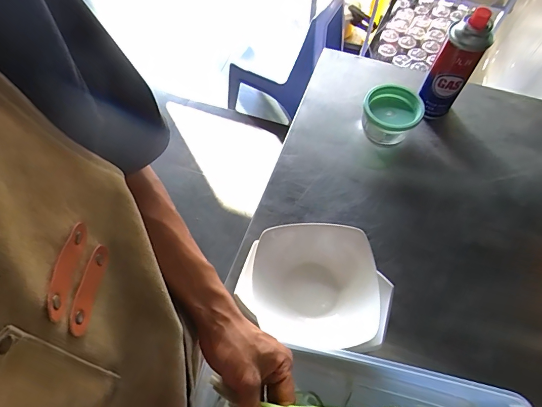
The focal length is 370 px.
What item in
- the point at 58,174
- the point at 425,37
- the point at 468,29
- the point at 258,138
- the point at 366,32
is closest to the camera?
the point at 58,174

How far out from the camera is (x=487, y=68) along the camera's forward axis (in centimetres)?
144.6

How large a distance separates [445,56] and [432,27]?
1016 millimetres

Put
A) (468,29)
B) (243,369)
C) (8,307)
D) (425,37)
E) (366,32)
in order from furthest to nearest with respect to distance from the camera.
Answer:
(366,32)
(425,37)
(468,29)
(243,369)
(8,307)

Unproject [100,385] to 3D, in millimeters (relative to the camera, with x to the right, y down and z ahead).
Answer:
(-124, 132, 265)

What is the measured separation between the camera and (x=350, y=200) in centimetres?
63.9

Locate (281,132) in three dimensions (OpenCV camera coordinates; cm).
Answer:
(4.9, -33.0, 173.6)

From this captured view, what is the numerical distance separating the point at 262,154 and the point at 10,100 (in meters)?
1.645

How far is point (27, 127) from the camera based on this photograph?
197mm

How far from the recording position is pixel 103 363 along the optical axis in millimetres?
267

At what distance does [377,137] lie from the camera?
2.170 feet

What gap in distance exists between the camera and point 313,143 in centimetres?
70.2

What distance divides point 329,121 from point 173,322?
1.719 ft

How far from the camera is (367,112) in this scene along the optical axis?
25.59 inches

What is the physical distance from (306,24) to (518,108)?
68.98 inches

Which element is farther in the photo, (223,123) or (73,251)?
(223,123)

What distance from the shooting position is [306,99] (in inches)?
28.66

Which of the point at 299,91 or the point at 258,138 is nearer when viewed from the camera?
the point at 299,91

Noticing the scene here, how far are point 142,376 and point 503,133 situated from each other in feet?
2.484

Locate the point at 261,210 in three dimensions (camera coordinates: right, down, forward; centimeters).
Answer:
(-1.6, 1.2, 63.4)

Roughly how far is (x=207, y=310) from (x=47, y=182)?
218mm

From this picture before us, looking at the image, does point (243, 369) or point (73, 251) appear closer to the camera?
point (73, 251)

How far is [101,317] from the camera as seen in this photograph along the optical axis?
268mm
